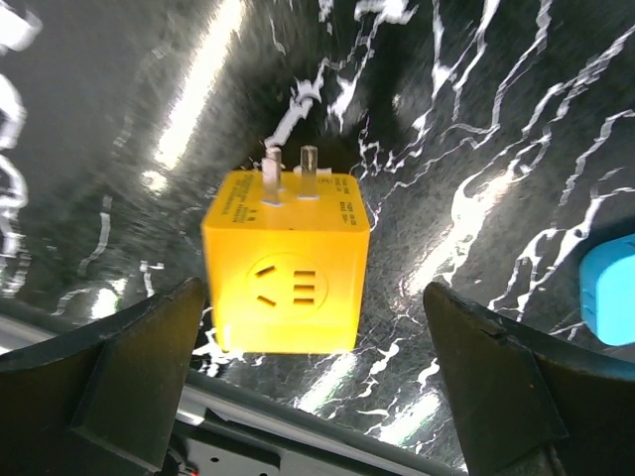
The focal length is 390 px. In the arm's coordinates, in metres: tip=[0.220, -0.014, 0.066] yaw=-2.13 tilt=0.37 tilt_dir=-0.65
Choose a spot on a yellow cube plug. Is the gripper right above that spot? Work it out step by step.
Yellow cube plug: at (288, 233)
Where the gripper would land: (313, 291)
Gap right in the image ≈ -0.009 m
Gap up in the image ≈ 0.026 m
Image right, in the arm's axes = (cos(yaw), sin(yaw)) = (cos(-2.13), sin(-2.13)) = (-0.531, -0.848)
Image up, in the arm's axes = (-sin(yaw), cos(yaw)) = (0.848, -0.531)
Move = gap right · image right + gap up · image up = -0.009 · (-0.531, -0.848) + 0.026 · (0.848, -0.531) = (0.027, -0.006) m
Goal = tip + move = (0.220, -0.014) + (0.027, -0.006) = (0.247, -0.020) m
Distance to move = √(0.027² + (-0.006)²) = 0.028 m
Lined up (within 0.02 m)? 0.028 ≥ 0.02, so no
